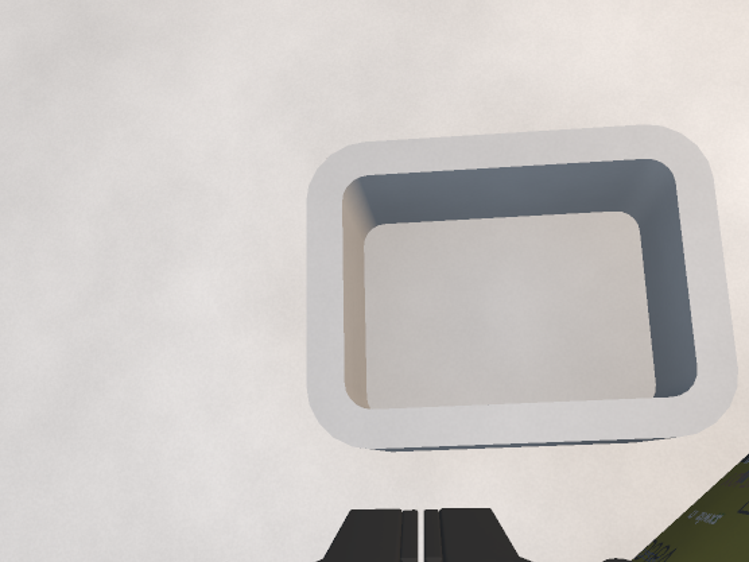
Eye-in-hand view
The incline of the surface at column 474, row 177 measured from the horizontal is 90°.
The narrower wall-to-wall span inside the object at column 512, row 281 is 5.4 cm.
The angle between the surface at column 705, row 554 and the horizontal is 90°.
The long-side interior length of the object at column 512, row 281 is 7.6 cm.
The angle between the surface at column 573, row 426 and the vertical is 90°.
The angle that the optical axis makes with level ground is 74°.
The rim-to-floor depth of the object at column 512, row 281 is 3.5 cm.
